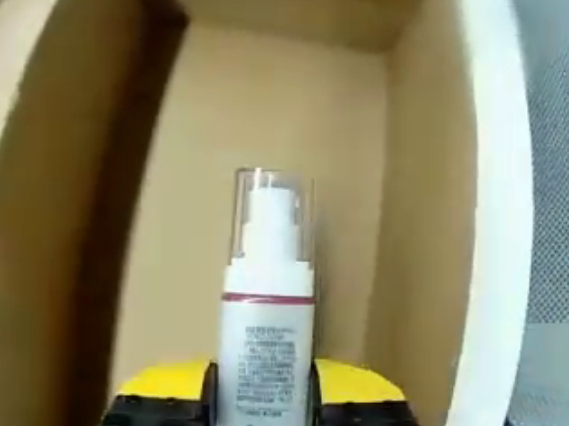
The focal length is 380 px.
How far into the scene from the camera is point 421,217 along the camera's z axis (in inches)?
5.71

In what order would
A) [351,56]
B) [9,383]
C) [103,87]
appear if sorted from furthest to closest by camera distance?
[351,56]
[103,87]
[9,383]

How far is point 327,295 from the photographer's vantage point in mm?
187

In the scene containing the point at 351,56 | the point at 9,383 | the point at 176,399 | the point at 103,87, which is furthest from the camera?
the point at 351,56

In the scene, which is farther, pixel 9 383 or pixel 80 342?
pixel 80 342

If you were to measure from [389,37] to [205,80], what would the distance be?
10.9cm

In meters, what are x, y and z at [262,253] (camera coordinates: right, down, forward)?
(-0.006, 0.012, 0.111)

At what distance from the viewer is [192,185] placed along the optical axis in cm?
18.9

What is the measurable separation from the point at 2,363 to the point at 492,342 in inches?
9.66

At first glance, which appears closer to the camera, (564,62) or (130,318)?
(130,318)

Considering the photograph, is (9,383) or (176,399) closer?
(176,399)

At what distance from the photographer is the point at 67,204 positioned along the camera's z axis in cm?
14.9

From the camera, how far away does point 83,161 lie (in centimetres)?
15.7

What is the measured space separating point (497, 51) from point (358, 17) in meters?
0.13

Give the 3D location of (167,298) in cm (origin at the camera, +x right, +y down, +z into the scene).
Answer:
(-5.7, 4.3, 17.9)

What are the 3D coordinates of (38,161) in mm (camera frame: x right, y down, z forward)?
(-92, -18, 121)

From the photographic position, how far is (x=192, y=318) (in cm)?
17.9

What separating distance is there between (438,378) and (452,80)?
0.351ft

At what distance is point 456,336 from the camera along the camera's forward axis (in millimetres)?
105

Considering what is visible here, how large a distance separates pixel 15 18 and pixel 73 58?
2.07 inches

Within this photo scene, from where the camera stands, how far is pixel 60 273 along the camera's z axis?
14.9 centimetres

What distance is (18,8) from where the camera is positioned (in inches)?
5.27

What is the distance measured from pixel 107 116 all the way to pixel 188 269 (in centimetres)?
8.7
